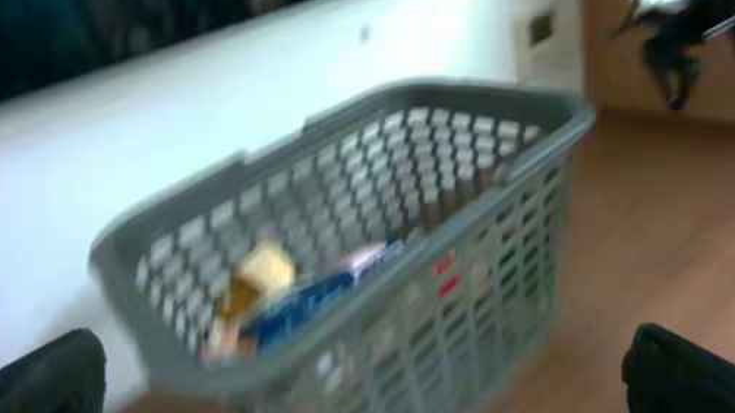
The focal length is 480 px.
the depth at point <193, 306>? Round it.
It's about 0.52 m away.
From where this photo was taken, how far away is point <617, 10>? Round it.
It's 0.94 m away.
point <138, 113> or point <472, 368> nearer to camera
Pretty sure it's point <472, 368>.
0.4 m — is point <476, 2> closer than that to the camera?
nope
